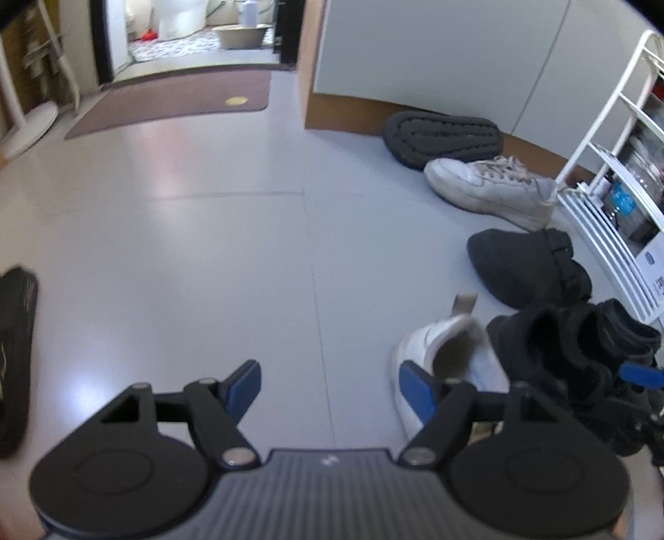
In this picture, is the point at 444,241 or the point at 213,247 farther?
the point at 444,241

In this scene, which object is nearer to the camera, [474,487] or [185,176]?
[474,487]

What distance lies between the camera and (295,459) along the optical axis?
5.9cm

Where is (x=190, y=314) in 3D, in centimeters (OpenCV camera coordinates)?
(-15.8, 2.3, 32.4)

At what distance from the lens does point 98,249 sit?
0.35m

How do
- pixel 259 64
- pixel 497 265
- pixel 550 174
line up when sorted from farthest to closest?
pixel 259 64 > pixel 550 174 > pixel 497 265

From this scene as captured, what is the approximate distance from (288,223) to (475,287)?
0.28 meters

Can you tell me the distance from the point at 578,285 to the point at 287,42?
40.55 inches

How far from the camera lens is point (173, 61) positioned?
798 millimetres

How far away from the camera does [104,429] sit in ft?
0.19

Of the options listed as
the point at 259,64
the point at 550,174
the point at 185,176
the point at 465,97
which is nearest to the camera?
the point at 185,176

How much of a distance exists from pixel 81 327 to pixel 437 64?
729 mm

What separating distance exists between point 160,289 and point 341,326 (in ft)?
0.73

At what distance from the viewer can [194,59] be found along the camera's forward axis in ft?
2.66

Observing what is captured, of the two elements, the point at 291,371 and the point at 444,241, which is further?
the point at 444,241

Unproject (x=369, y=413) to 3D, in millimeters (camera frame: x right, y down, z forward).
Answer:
(40, 123, 296)

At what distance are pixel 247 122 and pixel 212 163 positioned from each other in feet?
0.56

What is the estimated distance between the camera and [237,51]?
90.7 cm

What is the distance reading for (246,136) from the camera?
21.17 inches

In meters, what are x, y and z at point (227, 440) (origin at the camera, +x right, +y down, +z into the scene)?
(-0.025, 0.036, 0.067)

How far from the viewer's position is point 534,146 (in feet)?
2.03

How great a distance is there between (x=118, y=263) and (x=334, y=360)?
0.31 m

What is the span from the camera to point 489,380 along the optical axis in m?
0.25
